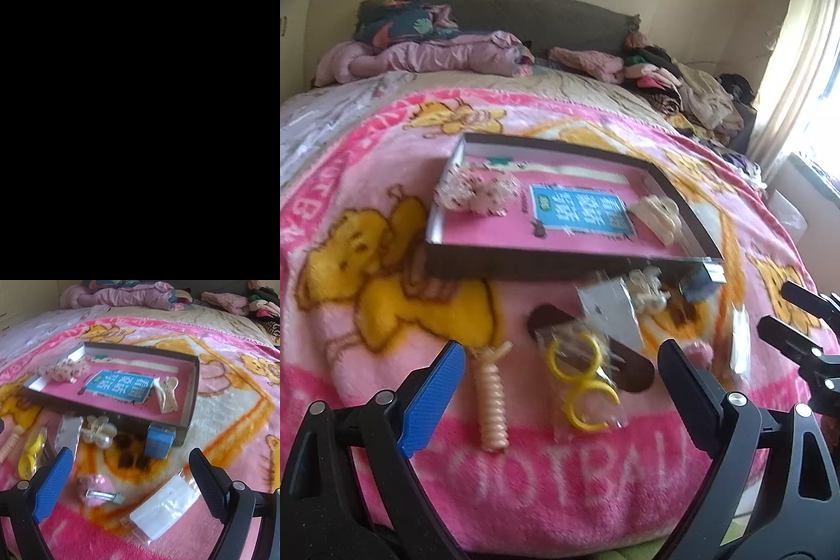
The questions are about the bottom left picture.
the blue box near [159, 441] width:
1.2 inches
the pink clip near [101, 491] camera depth:
6.4 inches
the pearl clip near [99, 433] observed depth:
8.5 inches
lens-to-blue box near [159, 441] distance:
7.4 inches
